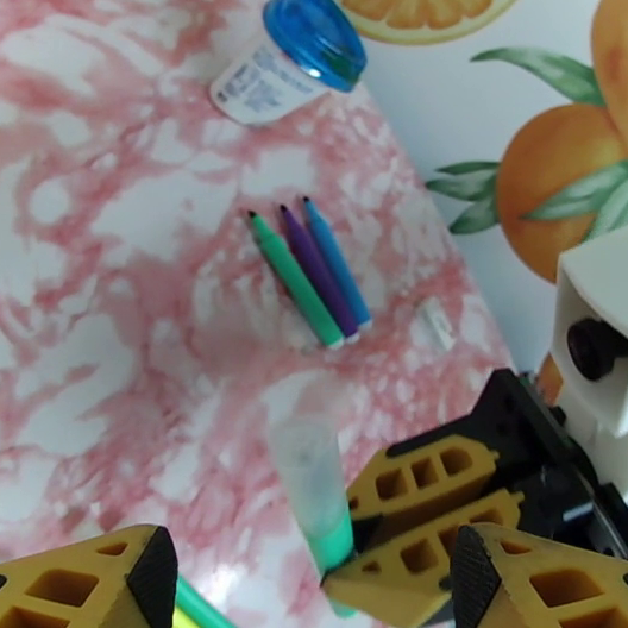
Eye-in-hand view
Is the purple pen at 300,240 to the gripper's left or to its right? left
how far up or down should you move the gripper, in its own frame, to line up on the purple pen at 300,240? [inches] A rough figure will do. down by 2 inches
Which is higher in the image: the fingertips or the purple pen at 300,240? the purple pen at 300,240
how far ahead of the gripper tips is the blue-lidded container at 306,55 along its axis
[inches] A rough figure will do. around 12 inches
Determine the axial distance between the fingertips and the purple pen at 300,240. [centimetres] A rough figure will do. around 32 centimetres
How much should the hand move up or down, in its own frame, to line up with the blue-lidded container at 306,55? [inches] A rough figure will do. up by 4 inches
